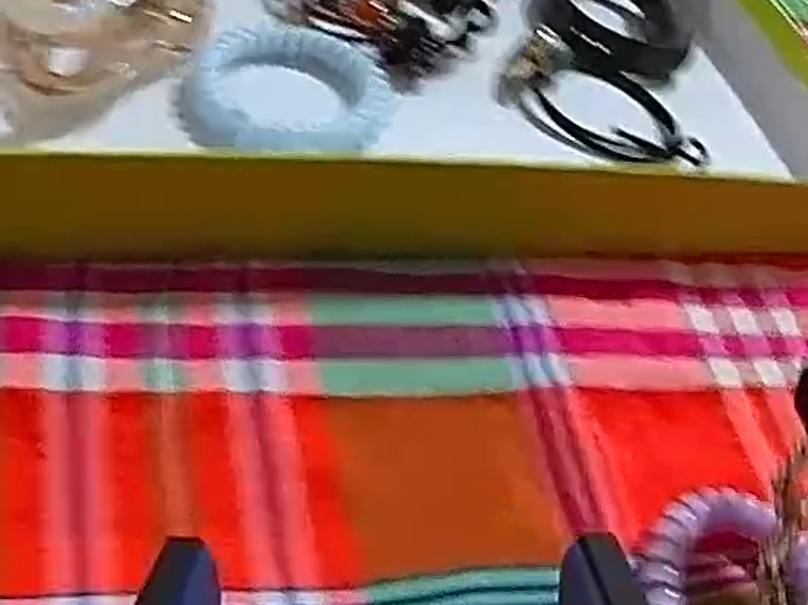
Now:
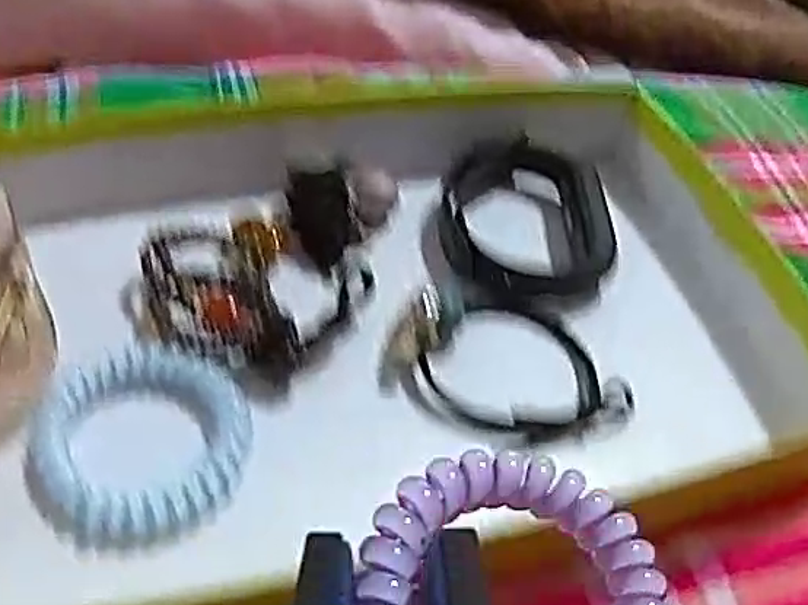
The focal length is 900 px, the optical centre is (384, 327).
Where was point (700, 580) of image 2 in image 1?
[765, 300]
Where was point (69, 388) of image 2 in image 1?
[222, 48]
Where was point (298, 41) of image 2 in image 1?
out of view
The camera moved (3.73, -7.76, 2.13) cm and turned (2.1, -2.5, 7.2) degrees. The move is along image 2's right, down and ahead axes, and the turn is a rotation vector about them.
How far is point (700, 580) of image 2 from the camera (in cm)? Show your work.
In image 1: (765, 300)
Lens distortion: too large to triangulate
Depth ≈ 21.2 cm
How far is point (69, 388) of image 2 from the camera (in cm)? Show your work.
In image 1: (222, 48)
Lens distortion: too large to triangulate
Depth ≈ 21.8 cm
